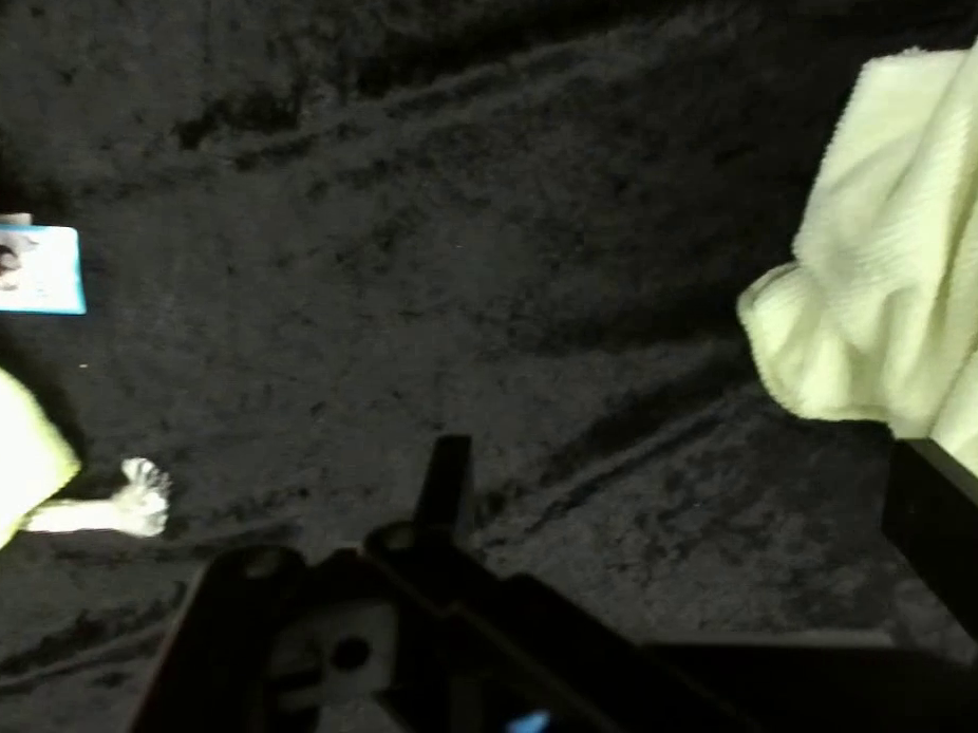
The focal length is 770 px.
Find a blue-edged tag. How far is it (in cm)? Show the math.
Position in the image: (26, 269)
Edge pixels: (16, 312), (20, 213)
Size in pixels = √((20 - 16)² + (312 - 213)²) = 99 px
Actual size ≈ 3.8 cm
Depth = focal length × actual size / size in pixels = 770 × 3.8 / 99 = 29.6 cm
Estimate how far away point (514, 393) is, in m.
0.287
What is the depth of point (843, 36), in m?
0.236
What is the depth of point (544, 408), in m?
0.288
